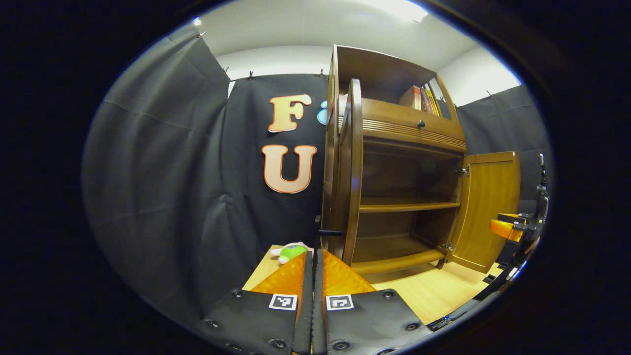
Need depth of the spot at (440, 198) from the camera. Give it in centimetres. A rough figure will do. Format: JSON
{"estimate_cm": 58}

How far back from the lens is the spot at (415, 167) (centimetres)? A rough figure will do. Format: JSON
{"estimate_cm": 76}

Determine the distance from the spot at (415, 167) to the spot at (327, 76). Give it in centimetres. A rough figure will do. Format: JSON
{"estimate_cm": 99}

